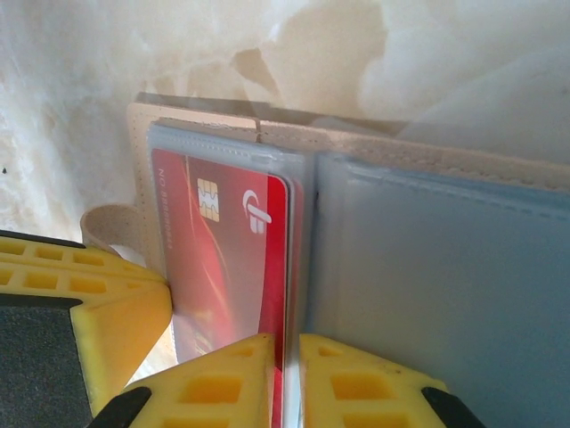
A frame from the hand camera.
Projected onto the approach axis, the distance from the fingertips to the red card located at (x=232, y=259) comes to 0.012 m.
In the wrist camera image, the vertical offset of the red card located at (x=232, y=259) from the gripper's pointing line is 0.021 m up.
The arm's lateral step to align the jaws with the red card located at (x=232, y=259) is 0.015 m left.
